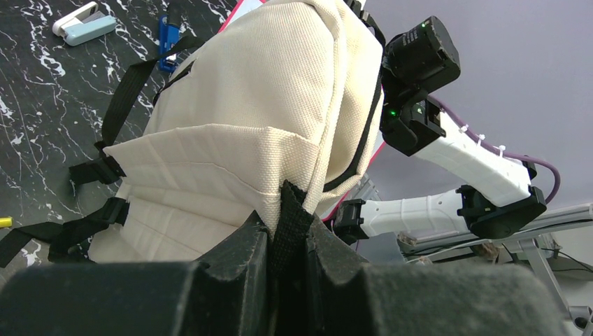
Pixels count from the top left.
Input: What's the distance from my viewpoint to the spot at pixel column 96, row 104?
A. 21.1 inches
B. 14.1 inches
Output: A.
Input: What's the distance from my viewpoint to the bag at column 266, row 91?
A. 5.7 inches
B. 1.7 inches
C. 10.4 inches
D. 3.2 inches
Output: A.
Input: What's the distance from my viewpoint to the white-blue stapler at column 84, row 24?
A. 40.3 inches
B. 141.8 inches
C. 75.6 inches
D. 21.5 inches
Output: D.
